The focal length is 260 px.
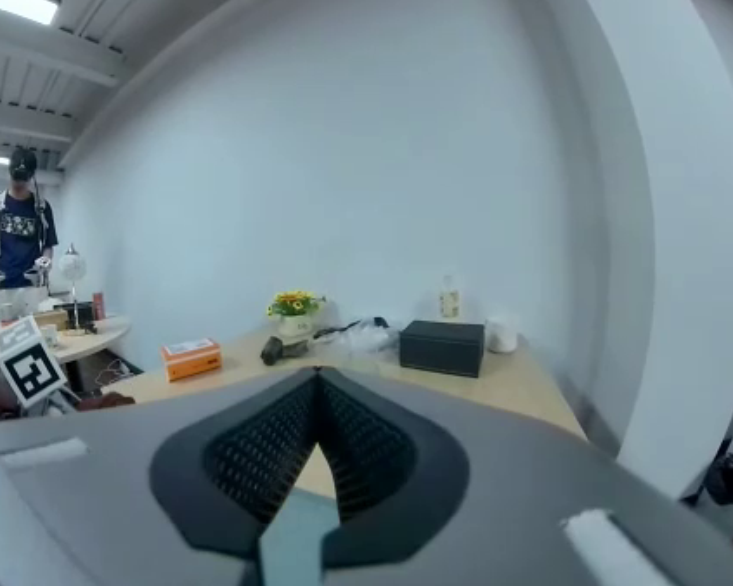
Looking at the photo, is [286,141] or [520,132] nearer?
[520,132]

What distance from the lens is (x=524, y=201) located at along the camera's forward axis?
2.617ft

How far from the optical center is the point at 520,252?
2.743ft

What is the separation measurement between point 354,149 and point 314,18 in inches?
30.11

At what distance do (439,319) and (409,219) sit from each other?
0.364 meters

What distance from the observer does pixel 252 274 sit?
3.814 feet

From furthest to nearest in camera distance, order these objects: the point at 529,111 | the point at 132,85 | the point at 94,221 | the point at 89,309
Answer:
the point at 94,221 > the point at 132,85 > the point at 89,309 > the point at 529,111

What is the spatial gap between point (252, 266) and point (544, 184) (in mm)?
1237

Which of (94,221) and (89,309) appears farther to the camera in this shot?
(94,221)

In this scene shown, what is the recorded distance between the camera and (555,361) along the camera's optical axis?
0.862 m

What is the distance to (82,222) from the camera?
174.2 cm

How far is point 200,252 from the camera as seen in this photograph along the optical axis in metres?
1.245

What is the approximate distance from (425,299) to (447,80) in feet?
2.681

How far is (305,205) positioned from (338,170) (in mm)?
202

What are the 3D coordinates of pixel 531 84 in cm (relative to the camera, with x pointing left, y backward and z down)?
(-62.4, -68.6, -69.7)

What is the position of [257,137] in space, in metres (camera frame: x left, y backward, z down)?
(0.508, -1.019, -0.726)

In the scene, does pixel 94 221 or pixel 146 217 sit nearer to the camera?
pixel 146 217

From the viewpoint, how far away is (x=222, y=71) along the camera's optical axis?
990 millimetres

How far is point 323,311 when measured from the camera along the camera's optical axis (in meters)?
1.090

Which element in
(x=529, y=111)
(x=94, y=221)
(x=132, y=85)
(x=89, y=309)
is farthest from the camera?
(x=94, y=221)

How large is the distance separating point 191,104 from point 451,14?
4.910 ft

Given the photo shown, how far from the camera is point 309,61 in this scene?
871 millimetres

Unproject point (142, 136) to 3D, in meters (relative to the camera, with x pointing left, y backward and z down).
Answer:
(1.625, -1.256, -1.092)
